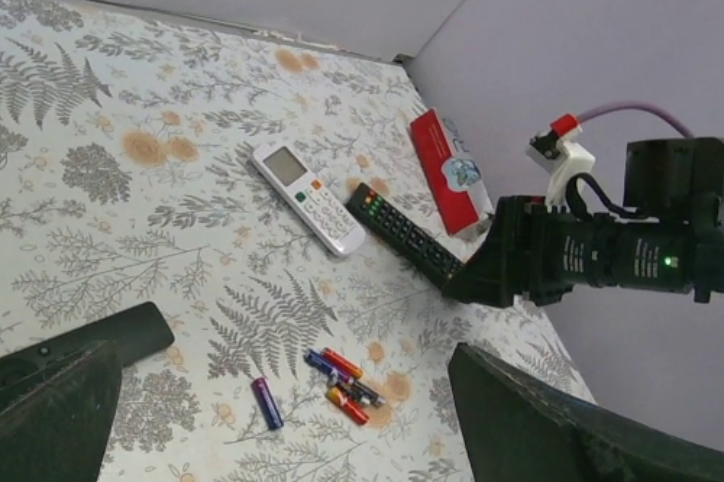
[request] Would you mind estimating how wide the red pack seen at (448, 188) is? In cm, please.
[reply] 6.5 cm
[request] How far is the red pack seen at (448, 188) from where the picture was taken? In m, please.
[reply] 0.741 m
